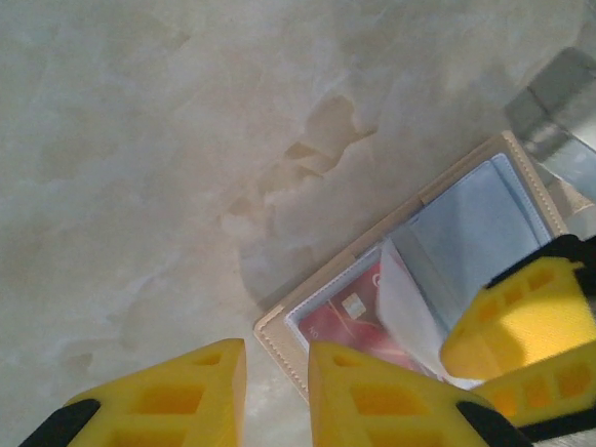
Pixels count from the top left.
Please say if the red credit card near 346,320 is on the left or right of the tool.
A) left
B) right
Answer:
B
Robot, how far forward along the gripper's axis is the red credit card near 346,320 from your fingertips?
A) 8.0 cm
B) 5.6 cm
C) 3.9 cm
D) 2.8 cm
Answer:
A
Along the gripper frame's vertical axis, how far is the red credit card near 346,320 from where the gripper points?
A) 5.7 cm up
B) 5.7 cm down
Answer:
B
